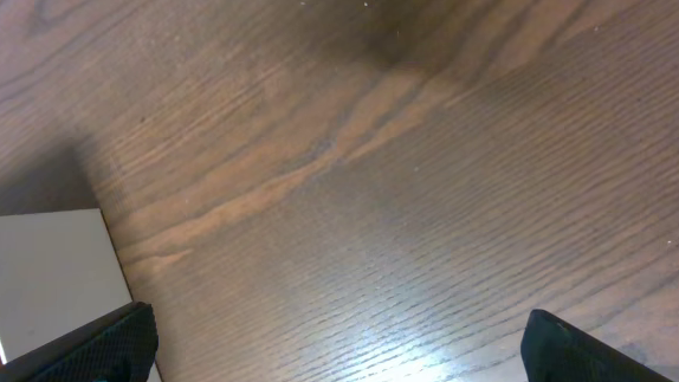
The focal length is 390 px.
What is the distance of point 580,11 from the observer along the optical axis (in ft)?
0.770

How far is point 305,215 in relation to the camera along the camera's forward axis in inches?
10.90

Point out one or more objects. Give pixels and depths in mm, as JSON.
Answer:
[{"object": "container", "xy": [30, 280], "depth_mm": 241}]

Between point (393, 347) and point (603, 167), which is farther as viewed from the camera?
point (393, 347)

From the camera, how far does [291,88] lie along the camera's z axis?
0.278 m

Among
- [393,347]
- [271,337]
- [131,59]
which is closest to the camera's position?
[393,347]

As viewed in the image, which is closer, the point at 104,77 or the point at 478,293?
the point at 478,293

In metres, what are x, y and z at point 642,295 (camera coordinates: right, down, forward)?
(0.181, 0.062, 0.229)

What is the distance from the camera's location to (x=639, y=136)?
0.228m

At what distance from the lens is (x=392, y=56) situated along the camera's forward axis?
261mm

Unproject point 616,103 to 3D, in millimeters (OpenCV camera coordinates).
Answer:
(166, -52, 231)

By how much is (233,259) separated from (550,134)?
0.235m

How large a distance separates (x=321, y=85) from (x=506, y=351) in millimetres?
217

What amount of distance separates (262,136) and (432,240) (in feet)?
0.468

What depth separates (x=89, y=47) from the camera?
319 mm

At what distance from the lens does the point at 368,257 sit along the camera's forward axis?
0.267 meters

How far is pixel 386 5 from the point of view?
262 millimetres

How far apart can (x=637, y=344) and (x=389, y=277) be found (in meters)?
0.152
